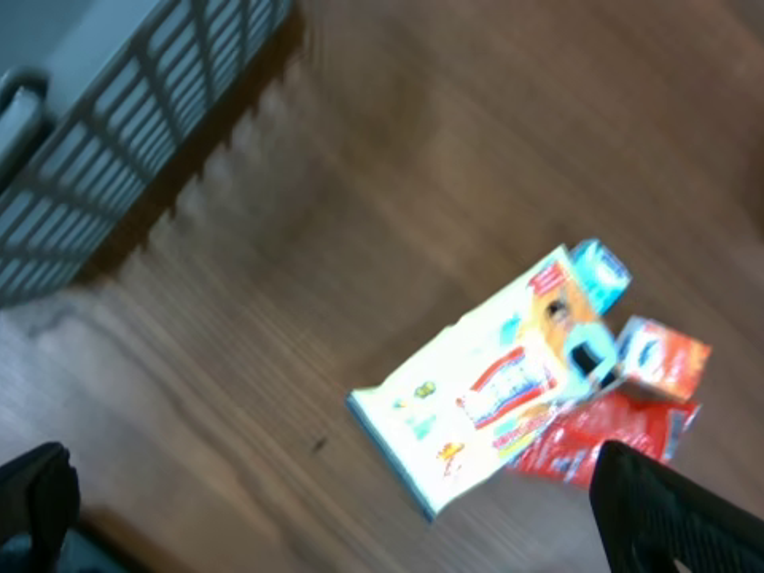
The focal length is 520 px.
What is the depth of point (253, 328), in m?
0.440
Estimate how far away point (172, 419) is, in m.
0.432
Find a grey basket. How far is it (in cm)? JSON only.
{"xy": [3, 222], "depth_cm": 21.4}
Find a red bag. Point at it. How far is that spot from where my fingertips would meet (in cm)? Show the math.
Where the fingertips would meet: pixel (330, 470), depth ≈ 9.5 cm
Red bag: pixel (647, 424), depth ≈ 44.1 cm
Ahead = object depth − fingertip depth = 44.1 − 9.5 = 34.6 cm
Right of the fingertips ≈ 26.9 cm
Down from the fingertips ≈ 8.3 cm
Total distance = √(ahead² + right² + down²) = √(34.6² + 26.9² + 8.3²) = 44.6 cm
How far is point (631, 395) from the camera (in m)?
0.459
